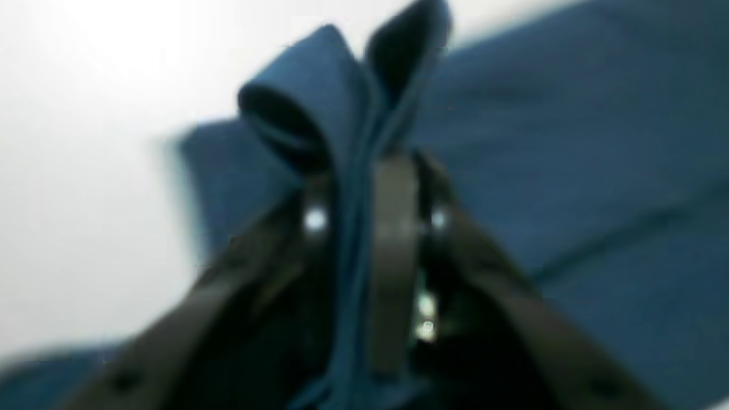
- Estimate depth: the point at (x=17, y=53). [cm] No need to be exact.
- 15 cm.
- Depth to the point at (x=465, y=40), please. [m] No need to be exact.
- The depth is 0.17 m.
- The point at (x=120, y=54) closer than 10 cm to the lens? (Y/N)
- N.
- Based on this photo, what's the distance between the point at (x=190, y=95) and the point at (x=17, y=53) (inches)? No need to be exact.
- About 2 in, straight-line.
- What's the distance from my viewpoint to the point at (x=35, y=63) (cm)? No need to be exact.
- I'd estimate 15 cm.
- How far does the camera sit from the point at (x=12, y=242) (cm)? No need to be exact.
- The camera is 14 cm from the point at (x=12, y=242).
